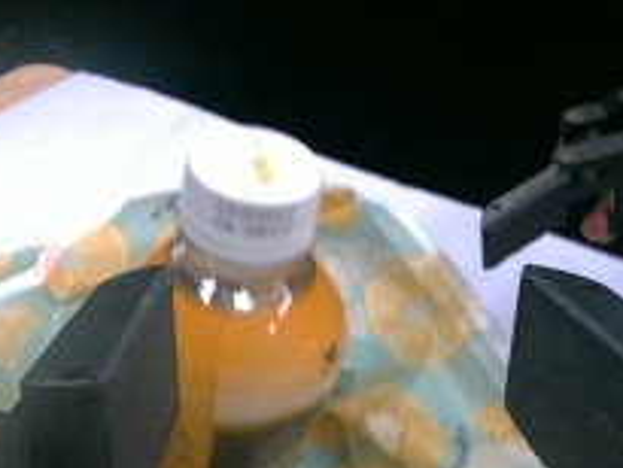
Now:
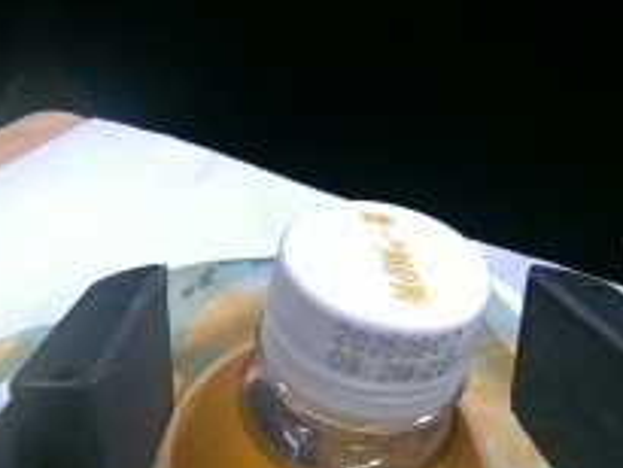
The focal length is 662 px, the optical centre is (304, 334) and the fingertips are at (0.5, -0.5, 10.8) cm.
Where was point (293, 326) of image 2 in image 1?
[195, 203]
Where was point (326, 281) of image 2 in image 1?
[214, 173]
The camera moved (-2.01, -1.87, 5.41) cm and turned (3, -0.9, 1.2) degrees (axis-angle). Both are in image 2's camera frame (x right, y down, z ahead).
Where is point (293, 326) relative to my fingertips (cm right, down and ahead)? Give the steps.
Same point in image 1: (195, 203)
Lens distortion: small
Corrected for the turn = (195, 203) rotated by (-3, 0.9, -1.2) degrees = (204, 241)
Disparity in x = 204 - 293 = -89 px
Pixels from centre = 204 - 304 = -100 px
Depth = (focal length × move right - pixels from centre × move ahead) / disparity = (662 × (-2.01) - (-100) × 5.41) / (-89) = (-1330.62 - (-541)) / (-89) = -789.62 / (-89) = 8.9 cm
Right of the camera = (x - centre x) × depth / focal length = (293 - 304) × 8.9 / 662 = -0.1 cm
Down from the camera = (y - centre y) × depth / focal length = (326 - 334) × 8.9 / 662 = -0.1 cm
Offset = (right, down, depth) - fingertips = (-0.1, -0.1, 8.9) - (0.5, -0.5, 10.8) = (-0.6, 0.4, -1.9) cm
Would closing now pinch that exact spot? yes
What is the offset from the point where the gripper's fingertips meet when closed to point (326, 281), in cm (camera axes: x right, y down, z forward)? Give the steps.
Same point in image 1: (214, 173)
Lens distortion: small
Corrected for the turn = (214, 173) rotated by (-3, 0.9, -1.2) degrees = (223, 211)
Disparity in x = 223 - 326 = -103 px
Pixels from centre = 223 - 304 = -81 px
Depth = (focal length × move right - pixels from centre × move ahead) / disparity = (662 × (-2.01) - (-81) × 5.41) / (-103) = (-1330.62 - (-438.21)) / (-103) = -892.41 / (-103) = 8.7 cm
Right of the camera = (x - centre x) × depth / focal length = (326 - 304) × 8.7 / 662 = 0.3 cm
Down from the camera = (y - centre y) × depth / focal length = (281 - 334) × 8.7 / 662 = -0.7 cm
Offset = (right, down, depth) - fingertips = (0.3, -0.7, 8.7) - (0.5, -0.5, 10.8) = (-0.2, -0.2, -2.1) cm
Would closing now pinch that exact spot? yes
